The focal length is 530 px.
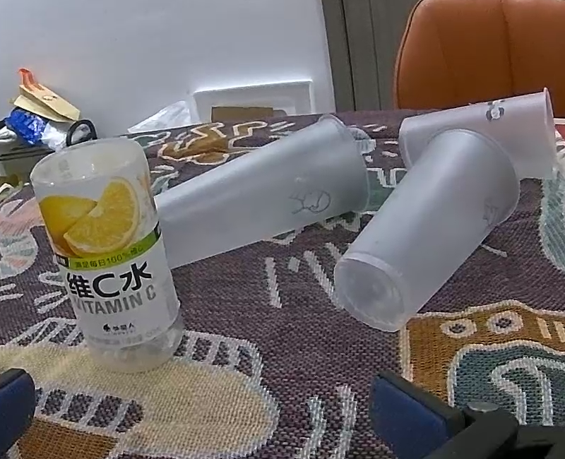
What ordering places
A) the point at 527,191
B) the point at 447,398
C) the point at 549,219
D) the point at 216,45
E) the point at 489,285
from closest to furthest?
the point at 447,398
the point at 489,285
the point at 549,219
the point at 527,191
the point at 216,45

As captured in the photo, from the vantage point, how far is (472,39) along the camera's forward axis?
88.1 centimetres

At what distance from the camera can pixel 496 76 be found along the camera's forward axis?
0.891 metres

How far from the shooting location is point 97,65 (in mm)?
1967

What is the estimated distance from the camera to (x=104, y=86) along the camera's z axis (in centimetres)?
200.8

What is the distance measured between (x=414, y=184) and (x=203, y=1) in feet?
5.628

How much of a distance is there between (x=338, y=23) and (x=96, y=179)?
1724mm

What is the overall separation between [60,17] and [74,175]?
2.001m

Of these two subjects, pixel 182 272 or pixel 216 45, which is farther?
pixel 216 45

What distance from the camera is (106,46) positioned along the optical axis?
1926 mm

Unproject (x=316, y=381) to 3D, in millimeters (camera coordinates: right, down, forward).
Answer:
(20, 81, 276)

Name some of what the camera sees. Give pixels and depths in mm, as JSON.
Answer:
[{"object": "patterned woven cloth", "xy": [535, 388], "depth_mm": 242}]

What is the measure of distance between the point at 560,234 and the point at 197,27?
1755 millimetres

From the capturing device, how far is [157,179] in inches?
22.59

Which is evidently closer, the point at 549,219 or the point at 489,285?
the point at 489,285

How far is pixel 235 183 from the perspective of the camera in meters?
0.400

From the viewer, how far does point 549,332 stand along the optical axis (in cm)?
28.1

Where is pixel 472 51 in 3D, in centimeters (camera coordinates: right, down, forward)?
(35.4, -32.1, 88.1)
